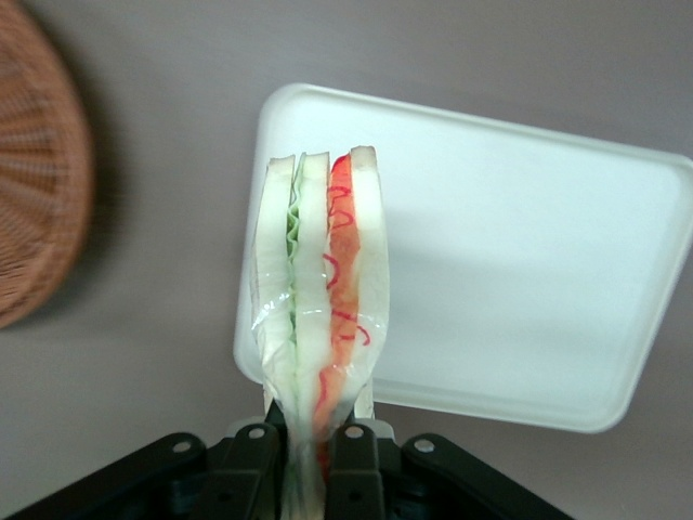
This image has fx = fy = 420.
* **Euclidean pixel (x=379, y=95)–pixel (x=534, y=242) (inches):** 7
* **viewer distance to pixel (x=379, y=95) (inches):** 14
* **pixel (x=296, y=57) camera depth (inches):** 13
